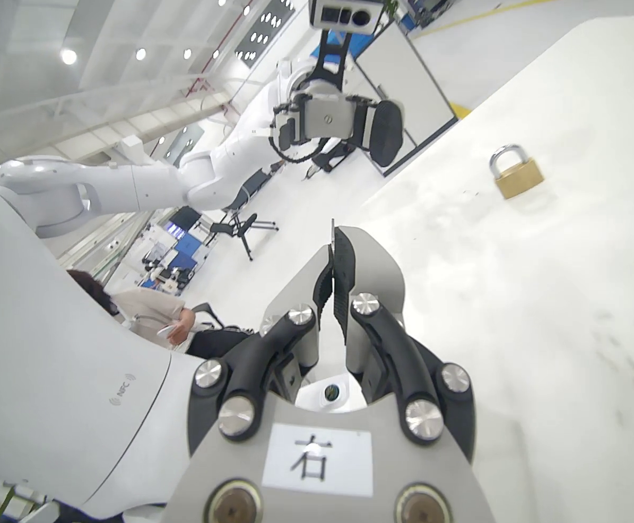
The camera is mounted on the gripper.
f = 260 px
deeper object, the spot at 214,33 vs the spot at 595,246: The spot at 214,33.
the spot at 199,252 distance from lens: 4.71 m.
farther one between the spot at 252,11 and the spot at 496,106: The spot at 252,11.
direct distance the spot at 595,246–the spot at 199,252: 5.12 m.
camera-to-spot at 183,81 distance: 4.89 m.
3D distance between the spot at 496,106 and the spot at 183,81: 6.46 m.
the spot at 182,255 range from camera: 4.51 m.
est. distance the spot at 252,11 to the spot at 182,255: 4.96 m.
